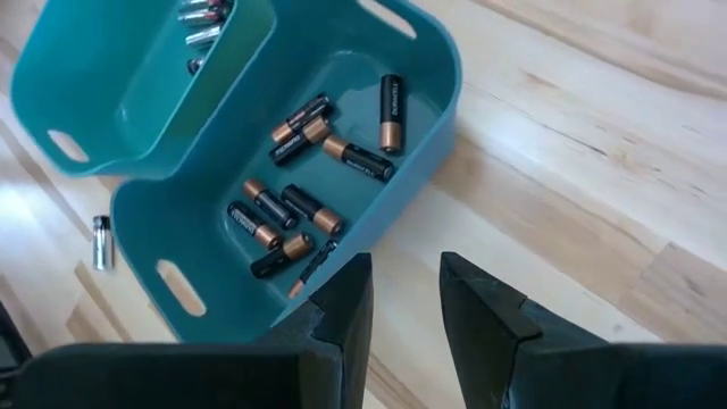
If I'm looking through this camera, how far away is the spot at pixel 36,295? 0.378m
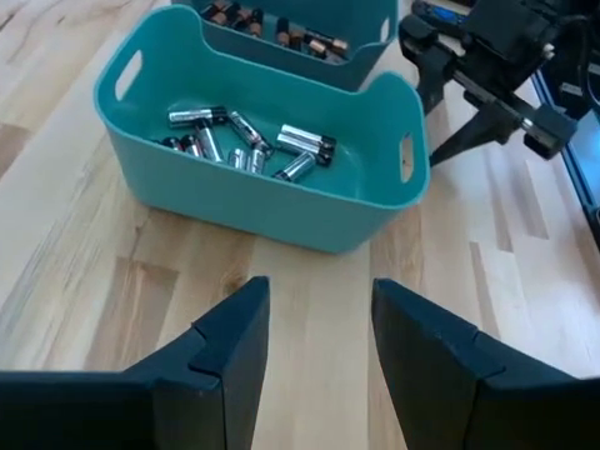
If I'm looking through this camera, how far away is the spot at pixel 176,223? 0.281m
